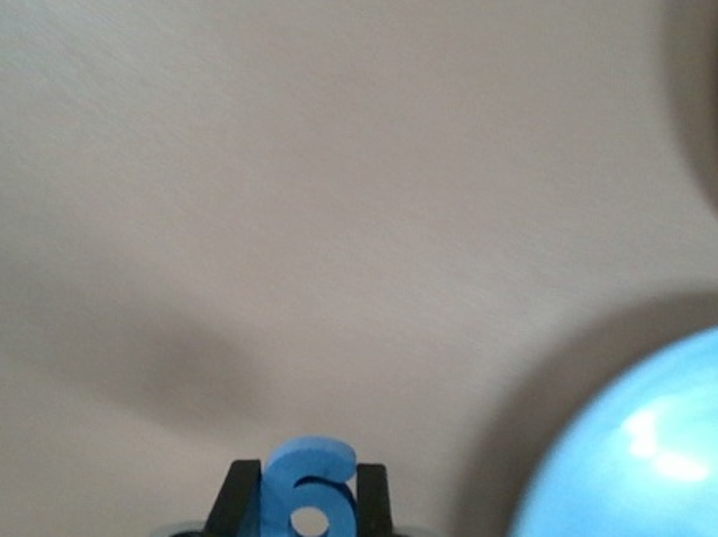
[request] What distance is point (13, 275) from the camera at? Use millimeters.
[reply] 200 millimeters
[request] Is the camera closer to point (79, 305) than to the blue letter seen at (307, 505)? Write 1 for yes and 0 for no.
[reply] 0
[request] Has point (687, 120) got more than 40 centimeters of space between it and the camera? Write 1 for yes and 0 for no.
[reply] 0
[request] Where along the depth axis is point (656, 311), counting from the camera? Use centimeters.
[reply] 23.6 centimeters
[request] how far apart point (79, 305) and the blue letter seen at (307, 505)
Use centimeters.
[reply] 10.6 centimeters
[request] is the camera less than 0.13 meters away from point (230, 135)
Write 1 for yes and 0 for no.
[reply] 0
